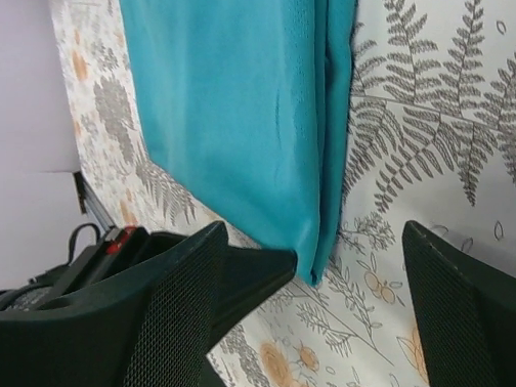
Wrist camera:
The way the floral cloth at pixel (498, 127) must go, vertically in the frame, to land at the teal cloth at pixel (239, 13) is up.
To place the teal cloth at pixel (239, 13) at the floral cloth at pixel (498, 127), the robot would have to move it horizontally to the right in the image.
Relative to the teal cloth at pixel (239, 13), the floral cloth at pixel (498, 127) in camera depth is closer.
